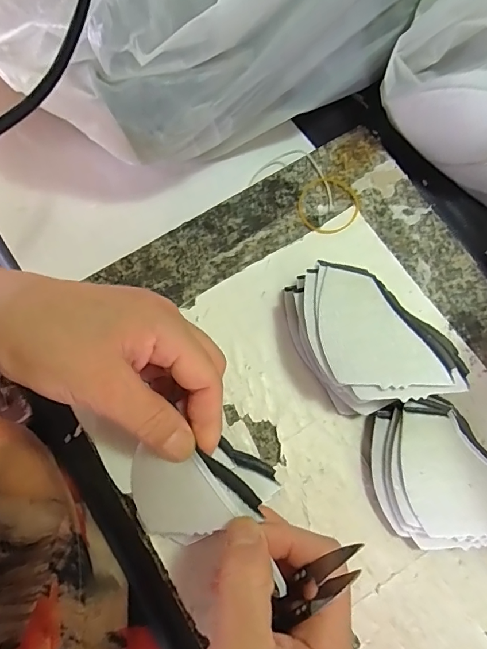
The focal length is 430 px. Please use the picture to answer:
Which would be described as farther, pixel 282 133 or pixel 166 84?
pixel 282 133

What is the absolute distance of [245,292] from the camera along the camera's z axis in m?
0.31

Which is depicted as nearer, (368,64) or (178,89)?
(178,89)

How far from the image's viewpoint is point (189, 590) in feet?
0.86

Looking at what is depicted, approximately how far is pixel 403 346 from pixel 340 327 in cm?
3.9

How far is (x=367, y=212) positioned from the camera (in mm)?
324

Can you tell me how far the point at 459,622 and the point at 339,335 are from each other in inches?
7.54

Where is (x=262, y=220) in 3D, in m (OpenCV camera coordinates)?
(0.014, -0.078, 0.321)

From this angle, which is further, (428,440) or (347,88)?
(347,88)

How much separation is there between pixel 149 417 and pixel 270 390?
10.7 centimetres

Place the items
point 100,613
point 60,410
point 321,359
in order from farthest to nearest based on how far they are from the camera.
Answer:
point 60,410
point 100,613
point 321,359

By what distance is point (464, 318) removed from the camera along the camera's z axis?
308 mm

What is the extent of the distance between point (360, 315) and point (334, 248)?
0.253ft

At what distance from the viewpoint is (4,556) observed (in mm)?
280

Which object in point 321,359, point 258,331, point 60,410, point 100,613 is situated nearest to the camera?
point 321,359

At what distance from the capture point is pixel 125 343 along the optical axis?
0.20m

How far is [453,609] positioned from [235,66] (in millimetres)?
370

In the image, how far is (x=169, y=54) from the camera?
0.26m

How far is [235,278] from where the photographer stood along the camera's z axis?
1.015 ft

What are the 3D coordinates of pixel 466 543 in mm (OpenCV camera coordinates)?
(134, 131, 256)

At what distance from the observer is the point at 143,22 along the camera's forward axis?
0.24 meters

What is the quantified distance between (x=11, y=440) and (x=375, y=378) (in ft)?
0.92

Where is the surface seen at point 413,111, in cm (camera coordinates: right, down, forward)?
(11.8, -14.9, 29.9)
